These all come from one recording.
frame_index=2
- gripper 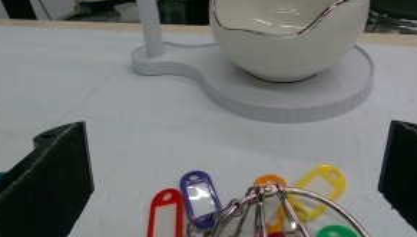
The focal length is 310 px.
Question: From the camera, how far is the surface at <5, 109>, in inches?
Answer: 12.4 in.

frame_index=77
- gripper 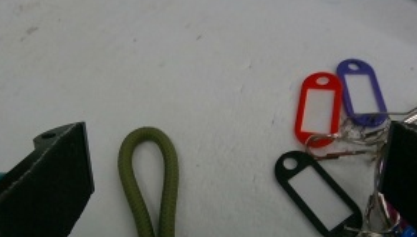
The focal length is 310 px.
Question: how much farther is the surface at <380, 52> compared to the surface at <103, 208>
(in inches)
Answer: 1.7 in.

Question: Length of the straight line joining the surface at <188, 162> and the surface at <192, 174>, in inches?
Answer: 0.3 in.

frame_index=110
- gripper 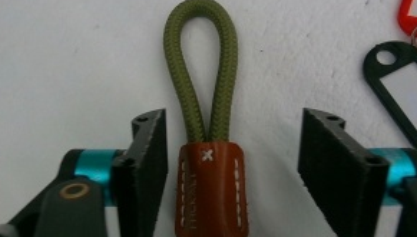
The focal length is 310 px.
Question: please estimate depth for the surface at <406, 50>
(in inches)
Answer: 4.6 in.

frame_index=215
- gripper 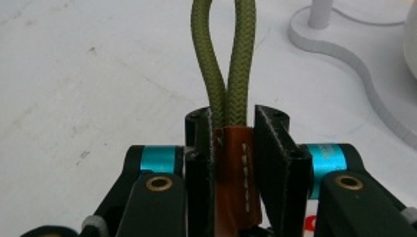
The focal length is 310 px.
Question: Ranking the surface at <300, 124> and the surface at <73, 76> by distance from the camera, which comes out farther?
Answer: The surface at <73, 76>.

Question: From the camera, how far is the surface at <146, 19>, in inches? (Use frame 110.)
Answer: 5.6 in.

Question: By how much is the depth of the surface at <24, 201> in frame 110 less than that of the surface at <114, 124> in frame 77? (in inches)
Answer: 2.1 in.

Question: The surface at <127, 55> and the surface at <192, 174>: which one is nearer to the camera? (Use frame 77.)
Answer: The surface at <192, 174>.

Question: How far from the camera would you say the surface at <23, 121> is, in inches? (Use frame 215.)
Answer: 12.7 in.

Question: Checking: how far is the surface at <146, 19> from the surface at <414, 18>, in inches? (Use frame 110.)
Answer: 4.3 in.

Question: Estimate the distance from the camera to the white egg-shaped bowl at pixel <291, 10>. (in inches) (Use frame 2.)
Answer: 12.6 in.

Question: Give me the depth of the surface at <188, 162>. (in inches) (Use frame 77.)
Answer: 6.4 in.

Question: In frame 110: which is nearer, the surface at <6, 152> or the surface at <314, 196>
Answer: The surface at <314, 196>.

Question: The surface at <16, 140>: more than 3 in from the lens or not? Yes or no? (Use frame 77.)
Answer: Yes.

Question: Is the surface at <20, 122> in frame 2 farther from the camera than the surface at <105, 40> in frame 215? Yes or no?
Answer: No.

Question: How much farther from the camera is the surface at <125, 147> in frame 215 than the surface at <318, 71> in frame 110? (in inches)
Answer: 6.5 in.

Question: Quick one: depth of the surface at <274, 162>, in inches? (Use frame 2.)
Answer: 8.9 in.

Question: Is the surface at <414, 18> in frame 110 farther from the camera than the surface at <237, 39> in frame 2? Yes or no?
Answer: No.

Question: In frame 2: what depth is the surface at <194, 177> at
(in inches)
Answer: 8.7 in.

